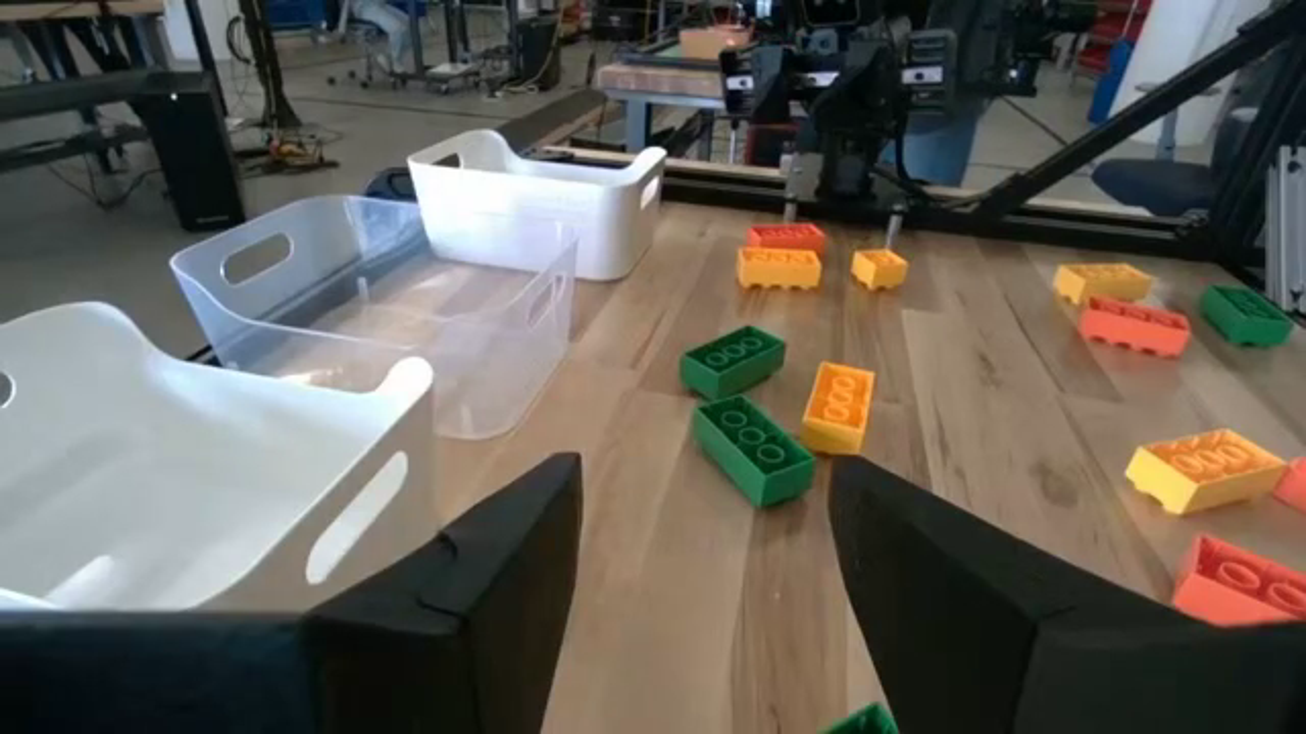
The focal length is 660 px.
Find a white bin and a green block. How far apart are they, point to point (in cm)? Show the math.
White bin: at (600, 200), depth ~ 50.1 cm
Green block: at (768, 465), depth ~ 31.7 cm
Offset across the image ~ 20.0 cm
Depth offset = 50.1 - 31.7 = 18.4 cm
Straight-line distance = sqrt(offset across the image**2 + depth offset**2) = sqrt(20.0**2 + 18.4**2) = 27.2 cm
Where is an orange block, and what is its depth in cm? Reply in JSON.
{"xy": [1149, 329], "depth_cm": 46.5}
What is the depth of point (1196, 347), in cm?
48.3
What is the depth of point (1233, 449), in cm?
33.9
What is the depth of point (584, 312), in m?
0.49
